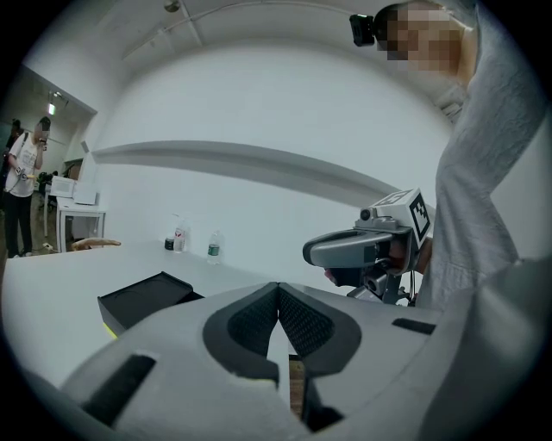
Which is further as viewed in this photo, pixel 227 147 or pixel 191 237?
pixel 191 237

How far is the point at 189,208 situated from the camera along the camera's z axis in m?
0.80

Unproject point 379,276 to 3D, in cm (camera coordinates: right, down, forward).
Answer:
(14.3, 7.8, 14.6)

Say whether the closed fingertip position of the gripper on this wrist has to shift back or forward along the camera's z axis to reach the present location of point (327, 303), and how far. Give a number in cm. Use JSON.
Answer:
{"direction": "back", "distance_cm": 4.1}

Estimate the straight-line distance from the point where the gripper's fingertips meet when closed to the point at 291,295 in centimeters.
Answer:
1.9

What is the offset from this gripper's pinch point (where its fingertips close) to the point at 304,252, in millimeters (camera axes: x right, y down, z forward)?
(26, -14, 42)

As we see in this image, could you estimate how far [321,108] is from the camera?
2.032 ft

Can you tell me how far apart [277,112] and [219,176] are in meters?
0.53

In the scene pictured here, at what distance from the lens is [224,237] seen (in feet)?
2.59

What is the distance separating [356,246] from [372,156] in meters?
0.77

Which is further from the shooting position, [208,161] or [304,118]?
[208,161]

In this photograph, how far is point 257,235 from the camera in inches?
30.78

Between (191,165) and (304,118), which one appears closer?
(304,118)

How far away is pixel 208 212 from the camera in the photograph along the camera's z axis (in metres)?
0.79

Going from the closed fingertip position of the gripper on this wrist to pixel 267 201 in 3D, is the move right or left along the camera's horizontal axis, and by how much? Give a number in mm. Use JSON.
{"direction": "left", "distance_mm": 62}

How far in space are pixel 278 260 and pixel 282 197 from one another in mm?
386

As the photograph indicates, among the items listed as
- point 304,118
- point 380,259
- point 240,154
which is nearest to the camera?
point 380,259

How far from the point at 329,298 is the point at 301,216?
2.330 ft

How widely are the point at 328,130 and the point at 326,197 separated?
39.3cm

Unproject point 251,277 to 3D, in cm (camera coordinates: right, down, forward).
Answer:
(-14.6, 33.4, 71.0)

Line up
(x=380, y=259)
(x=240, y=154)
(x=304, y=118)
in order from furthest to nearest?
(x=240, y=154) → (x=304, y=118) → (x=380, y=259)

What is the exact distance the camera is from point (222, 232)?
788 millimetres

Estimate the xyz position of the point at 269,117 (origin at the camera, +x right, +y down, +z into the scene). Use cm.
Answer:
(-4.1, -58.4, 62.6)

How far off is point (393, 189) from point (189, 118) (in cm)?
139.3

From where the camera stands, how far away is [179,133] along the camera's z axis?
64.3 cm

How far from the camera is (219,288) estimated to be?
52.2cm

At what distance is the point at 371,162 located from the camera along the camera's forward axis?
605mm
